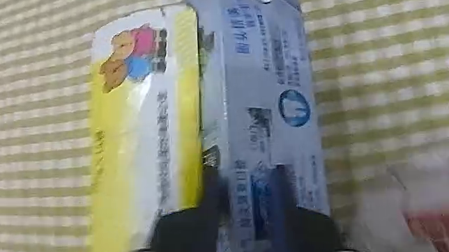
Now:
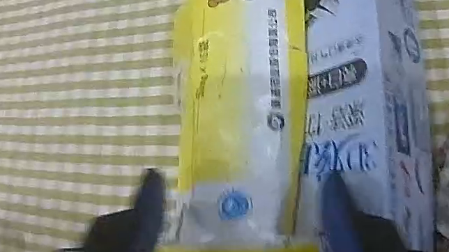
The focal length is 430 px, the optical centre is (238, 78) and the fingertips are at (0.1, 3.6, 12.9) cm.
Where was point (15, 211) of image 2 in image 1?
out of view
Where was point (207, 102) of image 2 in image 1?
[102, 196]
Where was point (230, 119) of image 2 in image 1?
[123, 212]
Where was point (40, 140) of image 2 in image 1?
out of view
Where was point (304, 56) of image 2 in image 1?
[197, 133]
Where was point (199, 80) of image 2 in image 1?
[95, 174]
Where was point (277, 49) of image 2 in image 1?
[167, 134]
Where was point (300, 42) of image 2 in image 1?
[193, 119]
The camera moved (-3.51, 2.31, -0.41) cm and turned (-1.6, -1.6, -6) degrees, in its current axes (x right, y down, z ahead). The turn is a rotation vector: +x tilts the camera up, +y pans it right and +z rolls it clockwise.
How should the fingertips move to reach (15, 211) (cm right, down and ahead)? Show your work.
Same point in image 1: out of view, so can't triangulate
Estimated depth ≈ 22.0 cm
Right of the camera ≈ -13.2 cm
Down from the camera ≈ 7.8 cm
From the fingertips = (right, down, depth) - fingertips = (-13.2, 7.8, 22.0) - (0.1, 3.6, 12.9) = (-13.3, 4.2, 9.1) cm
Between the fingers? no
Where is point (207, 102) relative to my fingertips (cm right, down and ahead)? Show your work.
Same point in image 1: (102, 196)
Lens distortion: large, but it has little effect on this depth
Without the rotation = (102, 196) rotated by (1.6, 1.6, 6) degrees = (105, 168)
Disparity in x = 105 - 207 = -102 px
Pixels from centre = 105 - 238 = -133 px
Depth = (focal length * move right - pixels from centre * move ahead) / disparity = (430 * (-3.51) - (-133) * (-0.41)) / (-102) = (-1509.3 - 54.53) / (-102) = -1563.83 / (-102) = 15.3 cm
Right of the camera = (x - centre x) * depth / focal length = (207 - 238) * 15.3 / 430 = -1.1 cm
Down from the camera = (y - centre y) * depth / focal length = (102 - 78) * 15.3 / 430 = 0.9 cm
From the fingertips = (right, down, depth) - fingertips = (-1.1, 0.9, 15.3) - (0.1, 3.6, 12.9) = (-1.2, -2.7, 2.4) cm
Between the fingers? no
